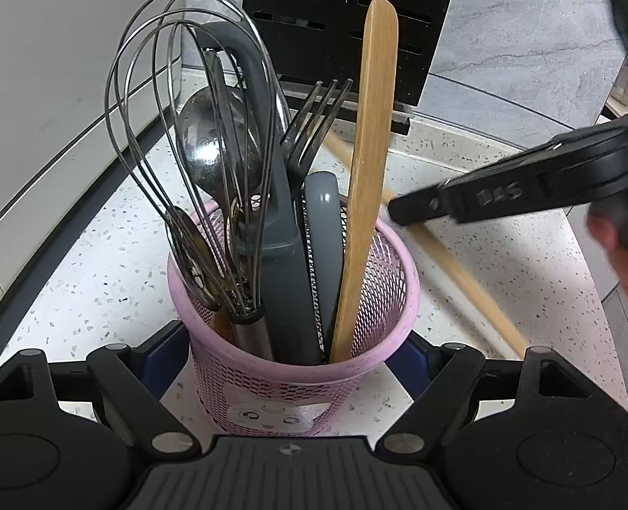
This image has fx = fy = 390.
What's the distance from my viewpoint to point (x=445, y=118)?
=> 37.7 cm.
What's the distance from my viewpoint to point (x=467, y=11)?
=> 29.2 cm.
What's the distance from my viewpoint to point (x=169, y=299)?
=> 23.0 cm.
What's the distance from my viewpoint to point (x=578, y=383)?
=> 7.2 cm.
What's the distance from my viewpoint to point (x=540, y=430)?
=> 5.8 cm.
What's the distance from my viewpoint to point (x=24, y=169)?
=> 17.3 cm.
